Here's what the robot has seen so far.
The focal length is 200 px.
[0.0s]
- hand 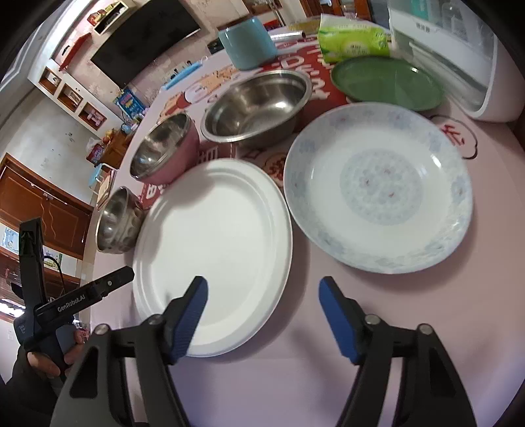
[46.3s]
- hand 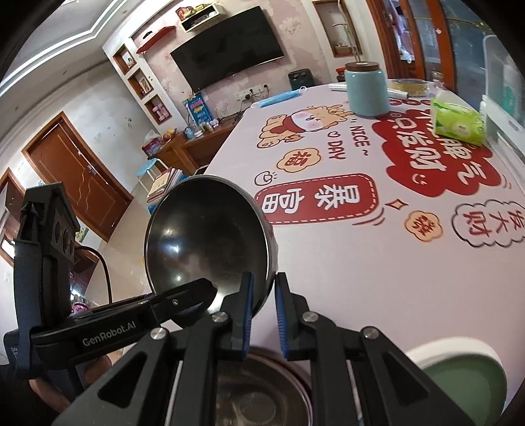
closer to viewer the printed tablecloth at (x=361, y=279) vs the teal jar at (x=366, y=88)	the printed tablecloth
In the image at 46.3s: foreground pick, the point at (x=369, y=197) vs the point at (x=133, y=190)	the point at (x=369, y=197)
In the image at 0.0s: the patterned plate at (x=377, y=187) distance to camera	16.3 centimetres
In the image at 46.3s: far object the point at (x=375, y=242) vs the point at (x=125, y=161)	the point at (x=125, y=161)
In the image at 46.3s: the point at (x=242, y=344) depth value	6.8 centimetres
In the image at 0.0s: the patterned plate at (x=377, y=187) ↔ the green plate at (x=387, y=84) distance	19.8 centimetres
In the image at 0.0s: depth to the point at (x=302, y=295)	16.3 centimetres
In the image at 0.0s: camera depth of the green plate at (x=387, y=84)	20.1 centimetres
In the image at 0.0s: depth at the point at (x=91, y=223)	233.9 centimetres
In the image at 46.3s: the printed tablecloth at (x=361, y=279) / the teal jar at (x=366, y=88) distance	42.1 centimetres
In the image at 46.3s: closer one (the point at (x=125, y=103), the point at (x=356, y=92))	the point at (x=356, y=92)
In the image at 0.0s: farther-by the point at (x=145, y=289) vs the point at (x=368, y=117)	4.9 centimetres
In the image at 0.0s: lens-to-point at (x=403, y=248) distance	14.0 centimetres
